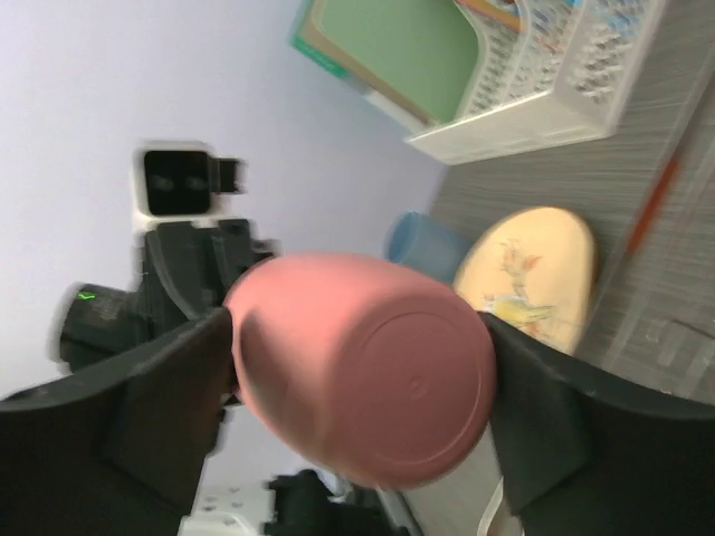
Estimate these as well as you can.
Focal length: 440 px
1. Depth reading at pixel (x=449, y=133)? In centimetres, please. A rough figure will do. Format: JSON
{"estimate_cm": 60}
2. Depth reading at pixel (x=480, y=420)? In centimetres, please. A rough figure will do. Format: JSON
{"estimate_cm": 11}
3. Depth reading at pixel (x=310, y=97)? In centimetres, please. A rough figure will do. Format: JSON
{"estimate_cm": 69}
